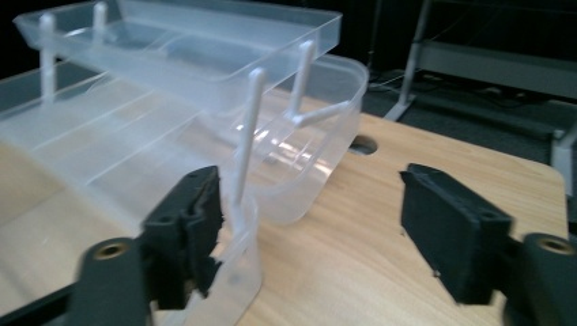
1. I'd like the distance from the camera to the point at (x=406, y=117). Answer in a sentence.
From the lens, the point at (x=406, y=117) is about 1.66 metres away.
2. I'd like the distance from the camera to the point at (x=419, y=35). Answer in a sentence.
From the lens, the point at (x=419, y=35) is about 1.44 metres away.
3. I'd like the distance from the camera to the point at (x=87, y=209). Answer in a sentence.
From the lens, the point at (x=87, y=209) is about 0.36 metres away.
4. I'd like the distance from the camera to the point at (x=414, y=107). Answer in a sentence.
From the lens, the point at (x=414, y=107) is about 1.72 metres away.
